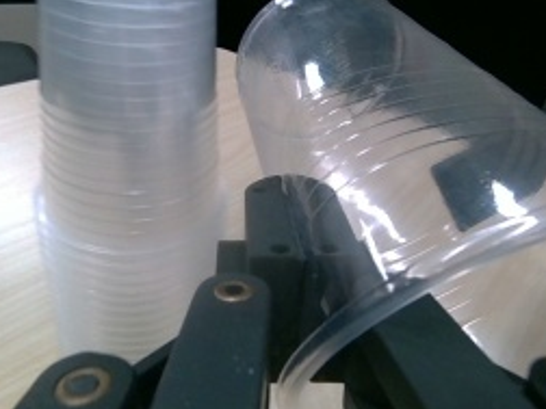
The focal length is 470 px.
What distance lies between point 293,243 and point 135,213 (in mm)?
77

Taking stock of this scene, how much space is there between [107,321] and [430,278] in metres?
0.13

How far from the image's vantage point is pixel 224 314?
67 millimetres

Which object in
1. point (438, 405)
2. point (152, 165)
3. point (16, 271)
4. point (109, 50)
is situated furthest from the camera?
point (16, 271)

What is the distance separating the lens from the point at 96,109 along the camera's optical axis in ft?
0.43

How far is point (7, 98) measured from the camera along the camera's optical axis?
1.424 ft

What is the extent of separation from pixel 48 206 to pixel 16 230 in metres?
0.15

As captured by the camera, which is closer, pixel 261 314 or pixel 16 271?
pixel 261 314

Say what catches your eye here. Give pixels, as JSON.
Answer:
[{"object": "single clear plastic cup", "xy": [475, 219]}]

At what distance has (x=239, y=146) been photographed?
0.41 meters

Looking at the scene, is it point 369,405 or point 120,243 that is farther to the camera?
point 120,243

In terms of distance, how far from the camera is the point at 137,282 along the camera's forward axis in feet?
0.52

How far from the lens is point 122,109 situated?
13.2 centimetres

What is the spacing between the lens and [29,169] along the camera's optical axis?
33.8 cm

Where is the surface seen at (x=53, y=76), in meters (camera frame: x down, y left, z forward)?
(-0.037, 0.064, 0.130)

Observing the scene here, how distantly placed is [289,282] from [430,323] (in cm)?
2.4

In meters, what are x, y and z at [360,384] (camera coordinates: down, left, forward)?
(0.027, -0.013, 0.074)

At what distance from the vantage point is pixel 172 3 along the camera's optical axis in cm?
12.4
